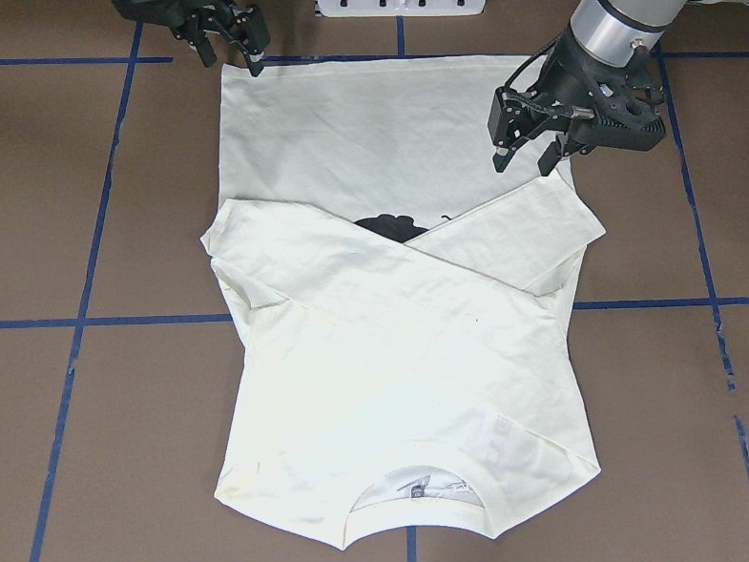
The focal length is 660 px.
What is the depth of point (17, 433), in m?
0.753
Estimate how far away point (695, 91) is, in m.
1.004
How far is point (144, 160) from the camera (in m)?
0.909
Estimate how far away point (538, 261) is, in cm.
86.9
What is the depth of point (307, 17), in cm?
102.0
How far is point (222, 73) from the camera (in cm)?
96.3
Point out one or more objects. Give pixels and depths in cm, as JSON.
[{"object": "cream long-sleeve cat shirt", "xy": [398, 332], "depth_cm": 81.6}]
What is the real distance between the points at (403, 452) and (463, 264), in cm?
24.3
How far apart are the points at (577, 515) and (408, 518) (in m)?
0.191
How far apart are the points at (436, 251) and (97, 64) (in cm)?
57.7
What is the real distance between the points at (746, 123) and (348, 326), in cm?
64.8
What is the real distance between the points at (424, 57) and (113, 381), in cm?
61.2
